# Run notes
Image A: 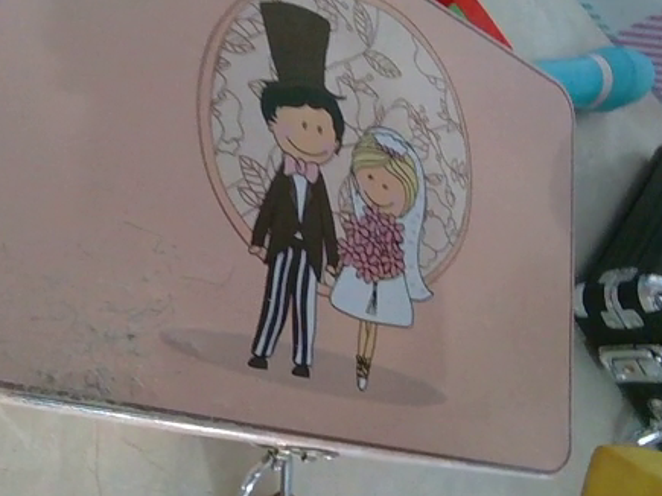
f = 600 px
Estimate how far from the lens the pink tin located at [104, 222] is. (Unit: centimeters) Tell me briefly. Estimated at 15.0 cm.
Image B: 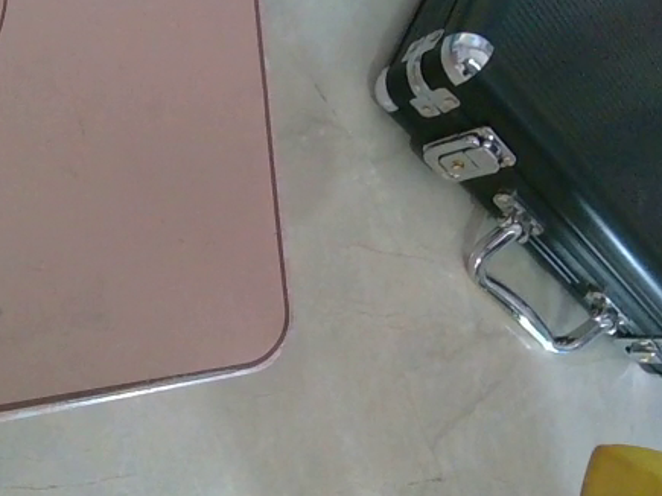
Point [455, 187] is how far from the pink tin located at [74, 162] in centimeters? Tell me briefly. About 24.4 cm, straight-line.
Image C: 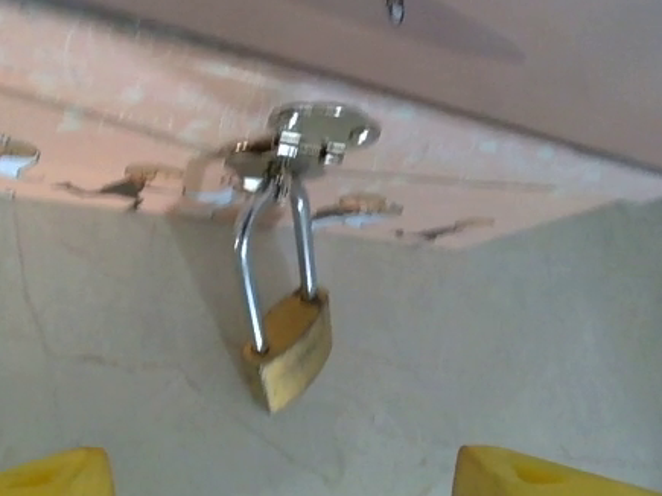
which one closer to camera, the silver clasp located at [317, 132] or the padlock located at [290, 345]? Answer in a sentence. That would be the silver clasp.
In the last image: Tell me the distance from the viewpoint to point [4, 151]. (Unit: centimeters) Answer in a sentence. It's roughly 11.8 cm from the lens.
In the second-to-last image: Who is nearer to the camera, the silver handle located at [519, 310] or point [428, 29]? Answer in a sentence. Pretty sure it's point [428, 29].
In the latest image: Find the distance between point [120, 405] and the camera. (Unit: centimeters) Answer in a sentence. Its depth is about 15.1 cm.
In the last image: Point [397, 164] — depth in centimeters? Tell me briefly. 13.6 cm or so.
